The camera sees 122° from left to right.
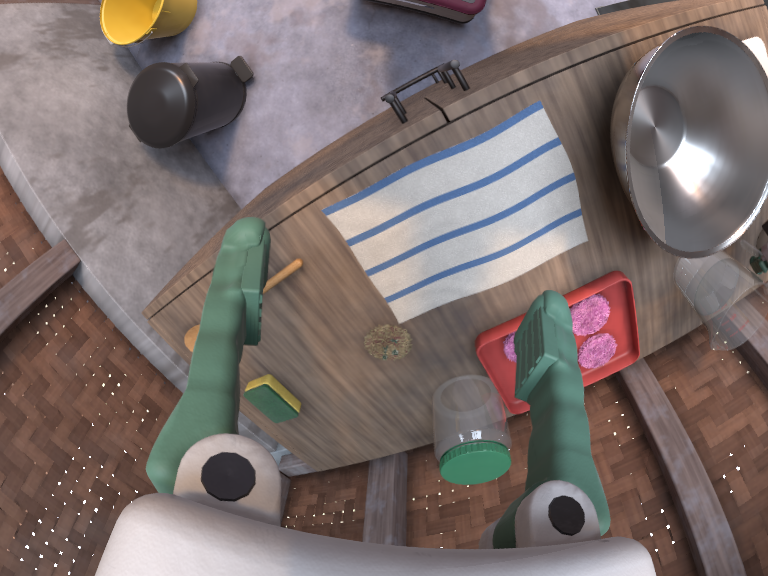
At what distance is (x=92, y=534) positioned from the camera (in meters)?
0.425

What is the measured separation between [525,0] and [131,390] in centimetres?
159.7

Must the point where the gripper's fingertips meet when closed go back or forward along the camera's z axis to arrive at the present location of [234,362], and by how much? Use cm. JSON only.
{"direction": "back", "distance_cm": 6.0}

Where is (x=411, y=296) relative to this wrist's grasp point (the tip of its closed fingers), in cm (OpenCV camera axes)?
(3.1, 1.3, 36.7)

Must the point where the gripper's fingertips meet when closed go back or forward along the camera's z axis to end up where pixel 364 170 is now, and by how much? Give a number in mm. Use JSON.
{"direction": "forward", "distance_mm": 281}

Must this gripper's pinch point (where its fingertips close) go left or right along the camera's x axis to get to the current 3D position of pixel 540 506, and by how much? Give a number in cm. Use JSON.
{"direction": "right", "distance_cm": 2.4}

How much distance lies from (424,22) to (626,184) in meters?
0.978

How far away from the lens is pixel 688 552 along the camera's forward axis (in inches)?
12.05

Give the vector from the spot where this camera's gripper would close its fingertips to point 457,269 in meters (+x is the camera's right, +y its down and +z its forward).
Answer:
(0.092, -0.024, 0.340)

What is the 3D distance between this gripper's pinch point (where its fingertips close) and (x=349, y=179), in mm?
319

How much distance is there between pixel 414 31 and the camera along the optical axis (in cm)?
94.5

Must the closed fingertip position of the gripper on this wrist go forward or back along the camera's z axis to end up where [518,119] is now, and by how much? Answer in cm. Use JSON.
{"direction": "forward", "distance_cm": 22.9}

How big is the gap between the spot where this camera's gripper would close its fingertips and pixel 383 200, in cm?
31.3

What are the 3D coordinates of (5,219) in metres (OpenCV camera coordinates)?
(-0.870, -0.157, 0.487)

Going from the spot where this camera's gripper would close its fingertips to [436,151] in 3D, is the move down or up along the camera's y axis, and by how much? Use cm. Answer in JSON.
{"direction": "up", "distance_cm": 15.7}

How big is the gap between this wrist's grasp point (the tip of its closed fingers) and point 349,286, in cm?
36.9

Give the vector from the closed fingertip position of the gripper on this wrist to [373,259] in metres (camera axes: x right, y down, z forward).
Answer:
(-0.021, -0.036, 0.339)

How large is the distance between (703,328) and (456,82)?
747 mm

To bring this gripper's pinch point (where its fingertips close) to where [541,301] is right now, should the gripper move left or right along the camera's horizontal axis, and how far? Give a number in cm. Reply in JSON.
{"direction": "right", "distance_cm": 5.2}

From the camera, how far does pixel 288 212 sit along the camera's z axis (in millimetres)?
446
